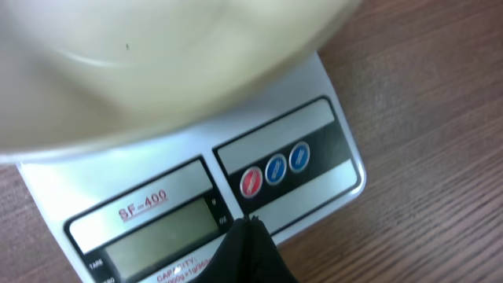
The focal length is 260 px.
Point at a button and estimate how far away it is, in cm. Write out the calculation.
Position in the image: (274, 170)
Opposite edges: (273, 185), (278, 154)
Size in pixels = √((278 - 273)² + (185 - 154)²) = 31 px
True size ≈ 1.6 cm
Depth = focal length × true size / size in pixels = 260 × 1.6 / 31 = 13.4 cm
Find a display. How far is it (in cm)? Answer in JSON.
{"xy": [149, 240], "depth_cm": 12.0}
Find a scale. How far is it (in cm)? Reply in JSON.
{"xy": [338, 157], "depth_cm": 14.0}
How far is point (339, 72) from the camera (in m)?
0.17
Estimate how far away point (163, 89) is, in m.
0.10
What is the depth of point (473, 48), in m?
0.19
